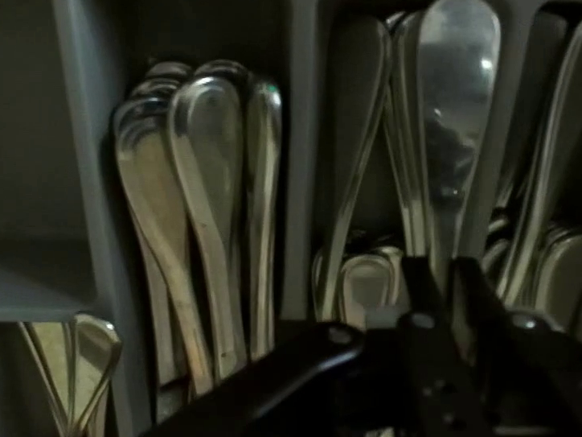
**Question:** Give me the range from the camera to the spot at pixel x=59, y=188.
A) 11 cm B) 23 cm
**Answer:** B

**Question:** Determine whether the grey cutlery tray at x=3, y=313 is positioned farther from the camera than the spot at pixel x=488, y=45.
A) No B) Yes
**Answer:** B

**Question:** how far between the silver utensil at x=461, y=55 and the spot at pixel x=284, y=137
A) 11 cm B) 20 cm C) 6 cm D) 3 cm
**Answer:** C

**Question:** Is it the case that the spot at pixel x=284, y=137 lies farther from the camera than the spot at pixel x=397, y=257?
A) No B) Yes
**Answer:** A

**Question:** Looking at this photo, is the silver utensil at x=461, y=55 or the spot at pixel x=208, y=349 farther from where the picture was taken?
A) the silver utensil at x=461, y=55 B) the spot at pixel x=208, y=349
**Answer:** B

